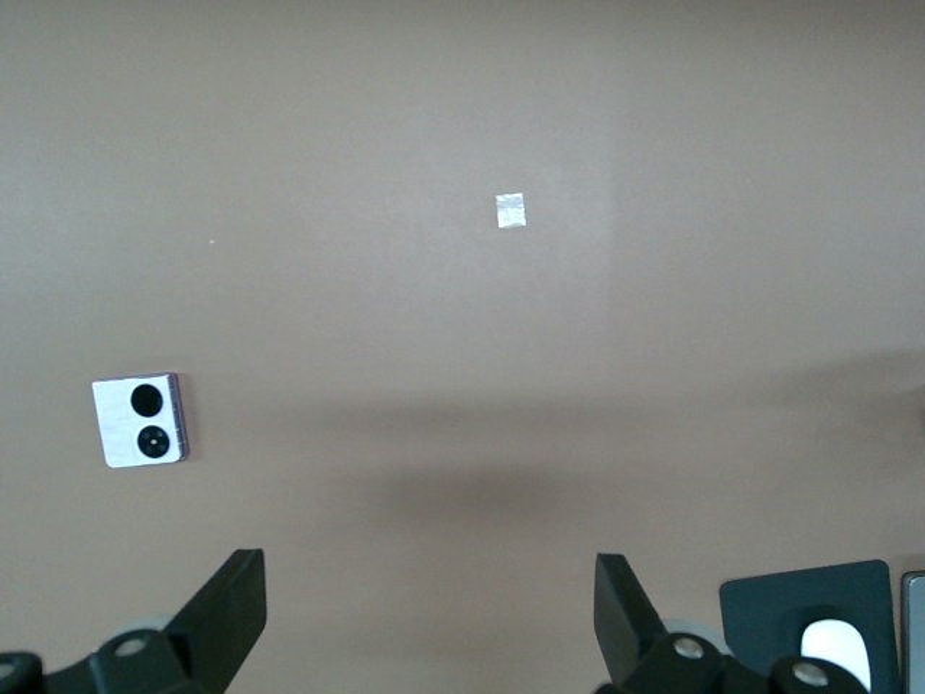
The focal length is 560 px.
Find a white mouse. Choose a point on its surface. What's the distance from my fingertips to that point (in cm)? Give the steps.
Where the fingertips would meet: pixel (431, 565), depth ~ 16.4 cm
White mouse: pixel (830, 639), depth ~ 52.6 cm
Ahead = object depth - fingertip depth = 52.6 - 16.4 = 36.2 cm
Right of the fingertips ~ 35.5 cm
Down from the fingertips ~ 20.9 cm
Straight-line distance = sqrt(ahead**2 + right**2 + down**2) = sqrt(36.2**2 + 35.5**2 + 20.9**2) = 54.8 cm
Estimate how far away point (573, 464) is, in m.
0.532
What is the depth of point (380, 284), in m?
0.519
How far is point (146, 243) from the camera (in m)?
0.521
